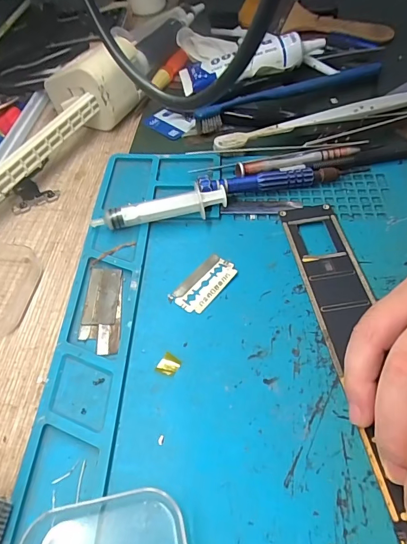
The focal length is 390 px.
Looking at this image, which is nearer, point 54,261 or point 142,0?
point 54,261

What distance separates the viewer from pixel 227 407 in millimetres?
190

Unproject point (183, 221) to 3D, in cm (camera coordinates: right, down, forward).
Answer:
(-1.4, -3.5, 26.5)

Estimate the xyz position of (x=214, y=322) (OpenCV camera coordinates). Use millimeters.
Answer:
(6, 29, 219)

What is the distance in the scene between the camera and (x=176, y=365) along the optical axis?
0.664 feet

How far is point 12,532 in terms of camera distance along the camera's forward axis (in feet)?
0.517

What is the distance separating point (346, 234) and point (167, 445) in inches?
6.65

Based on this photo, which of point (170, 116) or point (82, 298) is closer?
point (82, 298)

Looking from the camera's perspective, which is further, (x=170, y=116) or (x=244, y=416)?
(x=170, y=116)

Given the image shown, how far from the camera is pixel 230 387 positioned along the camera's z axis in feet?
0.643

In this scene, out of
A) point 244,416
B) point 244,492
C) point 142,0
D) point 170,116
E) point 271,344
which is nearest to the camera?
point 244,492

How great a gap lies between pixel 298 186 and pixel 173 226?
94 mm

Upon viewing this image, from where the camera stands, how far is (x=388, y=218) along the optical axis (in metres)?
0.261

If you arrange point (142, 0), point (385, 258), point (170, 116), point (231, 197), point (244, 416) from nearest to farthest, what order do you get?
point (244, 416) < point (385, 258) < point (231, 197) < point (170, 116) < point (142, 0)

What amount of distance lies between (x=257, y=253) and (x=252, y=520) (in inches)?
5.73

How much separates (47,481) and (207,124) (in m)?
0.274

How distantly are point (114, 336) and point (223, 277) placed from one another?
0.073 meters

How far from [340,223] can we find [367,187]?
0.044 m

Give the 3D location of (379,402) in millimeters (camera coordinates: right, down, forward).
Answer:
(71, 53, 157)

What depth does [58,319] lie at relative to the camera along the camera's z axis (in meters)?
0.230

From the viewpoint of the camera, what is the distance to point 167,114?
0.345 m

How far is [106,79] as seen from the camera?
310mm

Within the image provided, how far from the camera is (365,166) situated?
0.288 meters
